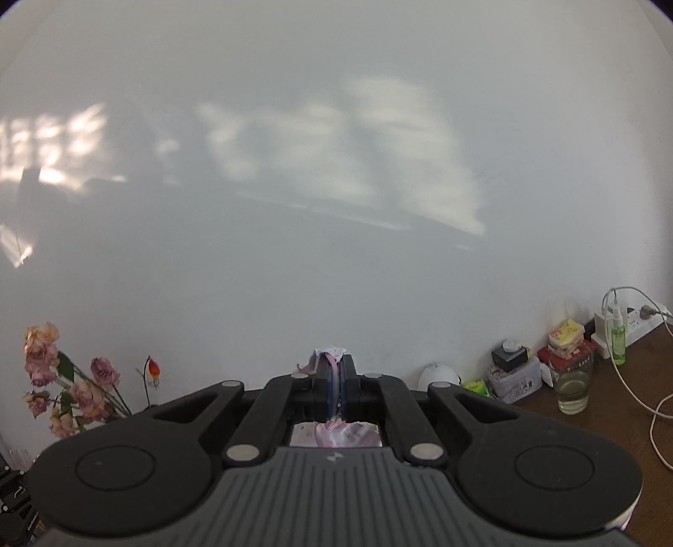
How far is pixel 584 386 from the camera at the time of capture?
0.400m

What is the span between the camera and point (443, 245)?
1.823 ft

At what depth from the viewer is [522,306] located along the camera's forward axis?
1.859 ft

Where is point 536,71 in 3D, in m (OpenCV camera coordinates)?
(0.431, -0.457, 0.454)

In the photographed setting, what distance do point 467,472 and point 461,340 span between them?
1.951 feet

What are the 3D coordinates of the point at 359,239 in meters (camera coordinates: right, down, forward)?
(0.042, -0.082, 0.564)

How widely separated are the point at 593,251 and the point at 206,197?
839 millimetres

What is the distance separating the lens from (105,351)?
2.164 feet

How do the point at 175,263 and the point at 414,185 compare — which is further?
the point at 175,263

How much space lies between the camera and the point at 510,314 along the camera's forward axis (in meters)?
0.572

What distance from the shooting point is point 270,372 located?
631mm

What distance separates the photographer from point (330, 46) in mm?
483

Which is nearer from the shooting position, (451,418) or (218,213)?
(451,418)

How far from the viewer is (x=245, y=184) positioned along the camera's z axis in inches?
21.82

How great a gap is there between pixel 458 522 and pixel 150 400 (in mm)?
846

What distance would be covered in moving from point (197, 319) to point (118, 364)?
31.2 centimetres
